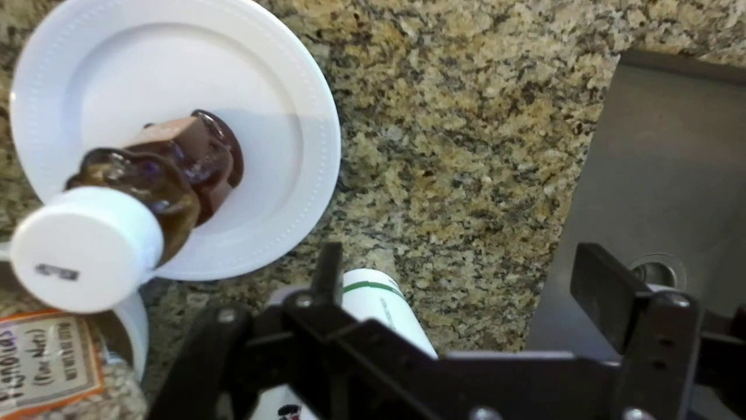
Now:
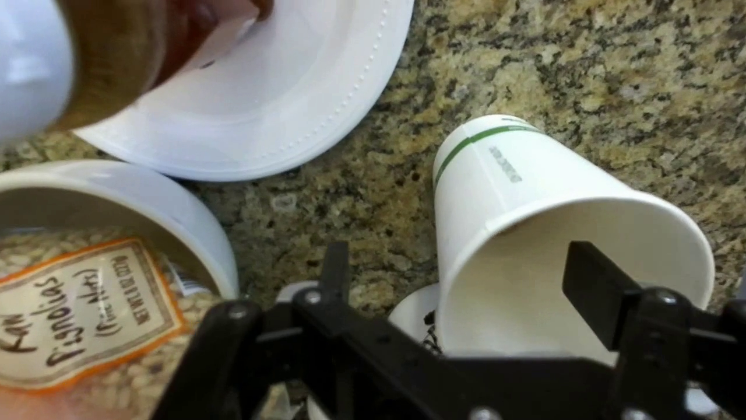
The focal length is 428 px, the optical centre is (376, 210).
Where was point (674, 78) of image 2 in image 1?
[471, 281]
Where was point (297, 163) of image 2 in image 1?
[219, 277]
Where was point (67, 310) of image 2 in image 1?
[16, 360]
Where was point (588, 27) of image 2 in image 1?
[427, 240]
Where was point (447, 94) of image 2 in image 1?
hidden
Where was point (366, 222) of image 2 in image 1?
hidden
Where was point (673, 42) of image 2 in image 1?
[472, 261]
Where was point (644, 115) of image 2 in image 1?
[452, 298]
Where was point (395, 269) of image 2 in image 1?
hidden
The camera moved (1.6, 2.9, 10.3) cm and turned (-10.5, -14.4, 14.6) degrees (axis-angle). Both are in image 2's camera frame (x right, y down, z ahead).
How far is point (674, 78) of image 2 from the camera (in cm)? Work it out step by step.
In image 1: (471, 281)
Lens distortion: small
With the camera's turn undone = (471, 281) rotated by (10.5, 14.4, -14.6) degrees = (597, 162)
Shift in y = 162 - 78 = 84 px
Pixels from centre = 162 - 210 = -48 px
Depth = (focal length × move down - pixels from centre × move ahead) / shift = (428 × 2.9 - (-48) × 10.3) / 84 = (1241.2 - (-494.4)) / 84 = 1735.6 / 84 = 20.7 cm
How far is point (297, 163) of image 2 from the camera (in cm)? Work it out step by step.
In image 1: (219, 277)
Lens distortion: small
With the camera's turn undone = (219, 277) rotated by (10.5, 14.4, -14.6) degrees = (344, 219)
Shift in y = 219 - 163 = 56 px
Pixels from centre = 219 - 210 = 9 px
Depth = (focal length × move down - pixels from centre × move ahead) / shift = (428 × 2.9 - 9 × 10.3) / 56 = (1241.2 - 92.7) / 56 = 1148.5 / 56 = 20.5 cm
